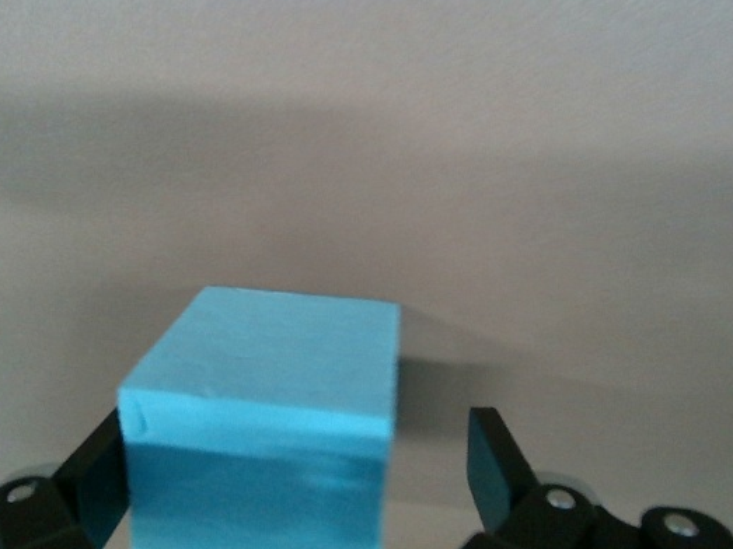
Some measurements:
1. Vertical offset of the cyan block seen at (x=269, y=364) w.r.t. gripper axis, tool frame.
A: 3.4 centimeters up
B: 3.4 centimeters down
A
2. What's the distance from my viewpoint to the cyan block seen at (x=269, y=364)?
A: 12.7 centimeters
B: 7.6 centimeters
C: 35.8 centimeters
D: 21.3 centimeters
A
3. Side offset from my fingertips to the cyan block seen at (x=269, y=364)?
0.7 centimeters left
